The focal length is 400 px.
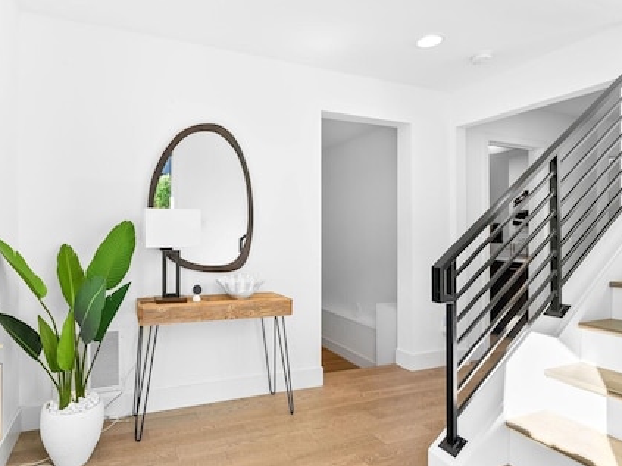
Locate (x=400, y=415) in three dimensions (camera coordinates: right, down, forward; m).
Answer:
(0.56, 1.19, 2.70)

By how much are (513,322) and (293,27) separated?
2.13 m

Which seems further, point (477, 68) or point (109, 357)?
point (477, 68)

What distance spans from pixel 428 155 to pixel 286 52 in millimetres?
1609

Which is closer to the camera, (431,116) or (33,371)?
(33,371)

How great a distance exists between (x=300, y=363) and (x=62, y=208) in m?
2.01

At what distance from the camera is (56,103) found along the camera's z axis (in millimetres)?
2335

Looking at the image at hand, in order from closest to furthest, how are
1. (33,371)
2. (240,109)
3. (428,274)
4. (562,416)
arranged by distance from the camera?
(562,416) < (33,371) < (240,109) < (428,274)

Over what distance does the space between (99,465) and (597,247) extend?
282cm

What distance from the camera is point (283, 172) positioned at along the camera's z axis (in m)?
3.09

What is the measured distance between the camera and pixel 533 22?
2746 mm

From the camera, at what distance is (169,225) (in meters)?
2.38

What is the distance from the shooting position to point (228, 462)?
2.03 metres

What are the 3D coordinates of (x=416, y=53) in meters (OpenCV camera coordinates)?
(0.75, -1.31, 3.10)

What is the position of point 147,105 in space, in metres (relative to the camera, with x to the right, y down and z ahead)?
(-1.11, -0.86, 2.61)

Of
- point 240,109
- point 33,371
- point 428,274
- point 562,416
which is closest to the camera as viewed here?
point 562,416

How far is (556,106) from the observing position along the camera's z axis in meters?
4.34

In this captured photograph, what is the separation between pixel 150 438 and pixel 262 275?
1.29 metres

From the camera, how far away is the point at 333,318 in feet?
17.1

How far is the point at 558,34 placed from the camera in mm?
2923

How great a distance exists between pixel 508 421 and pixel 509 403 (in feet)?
0.25

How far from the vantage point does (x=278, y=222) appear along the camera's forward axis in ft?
10.0

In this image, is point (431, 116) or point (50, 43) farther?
point (431, 116)
